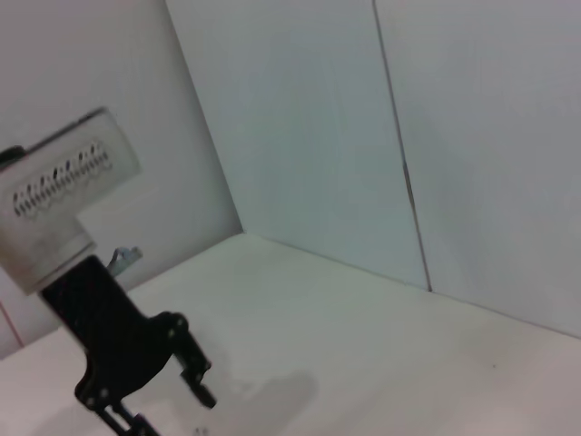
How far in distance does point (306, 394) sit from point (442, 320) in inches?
6.16

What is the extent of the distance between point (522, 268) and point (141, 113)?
1.944ft

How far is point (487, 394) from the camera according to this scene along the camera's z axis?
0.45m

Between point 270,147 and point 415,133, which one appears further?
point 270,147

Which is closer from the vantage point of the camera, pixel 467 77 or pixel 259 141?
pixel 467 77

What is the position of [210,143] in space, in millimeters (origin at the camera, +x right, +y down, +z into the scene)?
(-140, -123, 888)

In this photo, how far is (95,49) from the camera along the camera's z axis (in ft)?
2.57

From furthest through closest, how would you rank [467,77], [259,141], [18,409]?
[259,141], [18,409], [467,77]

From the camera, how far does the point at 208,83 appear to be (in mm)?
790

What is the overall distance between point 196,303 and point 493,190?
444 mm

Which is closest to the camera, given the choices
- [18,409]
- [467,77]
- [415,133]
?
[467,77]

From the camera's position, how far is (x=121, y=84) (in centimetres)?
81.2

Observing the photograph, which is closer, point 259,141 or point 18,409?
point 18,409

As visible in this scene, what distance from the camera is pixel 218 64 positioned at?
0.74 m

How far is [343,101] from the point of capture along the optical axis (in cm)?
57.4

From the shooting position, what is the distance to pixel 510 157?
444 mm

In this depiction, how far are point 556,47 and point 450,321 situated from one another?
0.926 ft

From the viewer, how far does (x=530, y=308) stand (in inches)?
19.70

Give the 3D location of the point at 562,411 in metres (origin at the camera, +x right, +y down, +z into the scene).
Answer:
(0.198, 0.144, 0.414)

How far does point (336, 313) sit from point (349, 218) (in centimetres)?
11.6

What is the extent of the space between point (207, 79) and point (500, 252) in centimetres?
48.3

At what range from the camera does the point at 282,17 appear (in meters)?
0.59

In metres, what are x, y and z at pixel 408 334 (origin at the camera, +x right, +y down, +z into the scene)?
(0.113, 0.116, 0.554)
